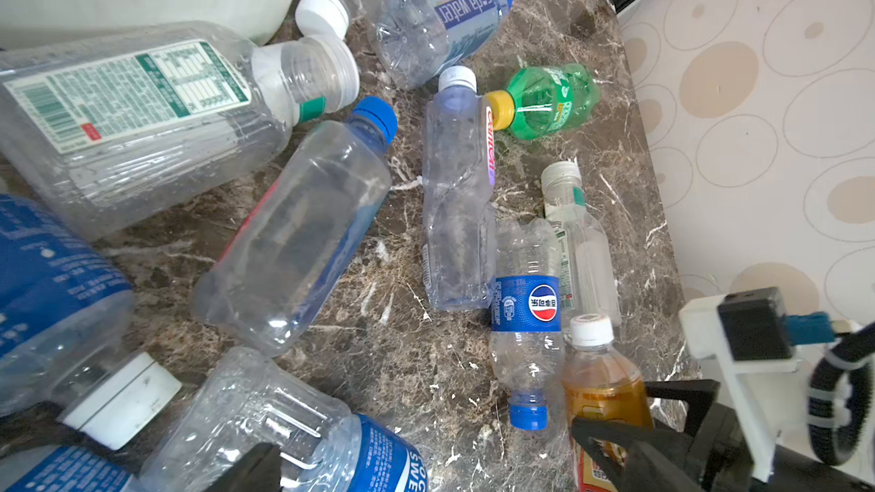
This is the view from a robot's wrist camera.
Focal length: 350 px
If the blue-labelled bottle at (265, 289) were pushed directly away from the green bottle at (550, 98), would it move to the left or right in the image?
Answer:
Left
First claim: the green bottle at (550, 98) is closer to the camera than the blue-labelled bottle at (265, 289). Second claim: the blue-labelled bottle at (265, 289) is closer to the camera than the green bottle at (550, 98). Which should be accepted, the first claim or the second claim?
Answer:
The second claim
To grab the green bottle at (550, 98) from the side while staying clear of the blue-labelled bottle at (265, 289), approach from its right or left side, camera's view?
Answer:
Right
